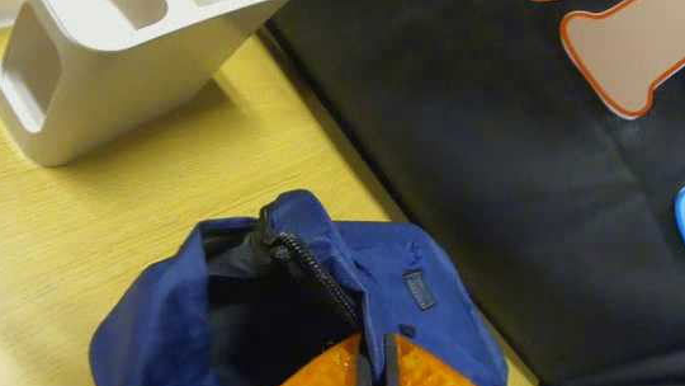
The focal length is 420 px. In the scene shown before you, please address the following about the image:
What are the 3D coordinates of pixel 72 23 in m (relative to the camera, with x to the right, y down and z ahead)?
(-0.161, -0.105, 0.180)

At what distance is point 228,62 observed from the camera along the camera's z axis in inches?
19.90

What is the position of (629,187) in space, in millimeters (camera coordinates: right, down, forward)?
(348, -1, 409)

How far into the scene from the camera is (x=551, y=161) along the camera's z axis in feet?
1.463

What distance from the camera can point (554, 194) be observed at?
46.3cm

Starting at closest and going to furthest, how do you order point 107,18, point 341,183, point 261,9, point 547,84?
point 107,18 → point 261,9 → point 547,84 → point 341,183

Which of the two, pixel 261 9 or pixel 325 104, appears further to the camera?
pixel 325 104

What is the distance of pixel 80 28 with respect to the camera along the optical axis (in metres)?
0.184

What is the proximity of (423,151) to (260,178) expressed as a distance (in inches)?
8.65

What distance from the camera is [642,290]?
449 millimetres

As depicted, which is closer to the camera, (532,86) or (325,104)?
(532,86)

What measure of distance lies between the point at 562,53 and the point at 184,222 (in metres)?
0.429

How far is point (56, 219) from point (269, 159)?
0.869 feet

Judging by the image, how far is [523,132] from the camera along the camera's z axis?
1.466ft

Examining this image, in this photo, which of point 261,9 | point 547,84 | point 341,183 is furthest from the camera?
point 341,183

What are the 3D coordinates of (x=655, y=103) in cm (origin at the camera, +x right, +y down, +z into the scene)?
(34.6, -10.7, 34.6)

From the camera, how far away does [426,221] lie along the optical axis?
1.915 ft

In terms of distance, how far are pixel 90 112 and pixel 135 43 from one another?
0.233 feet

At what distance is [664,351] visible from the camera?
0.459 meters

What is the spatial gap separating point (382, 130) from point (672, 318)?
55.0 centimetres

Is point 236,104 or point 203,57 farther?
point 236,104

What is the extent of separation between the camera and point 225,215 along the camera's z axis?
1.238 ft

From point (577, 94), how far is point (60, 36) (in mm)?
479
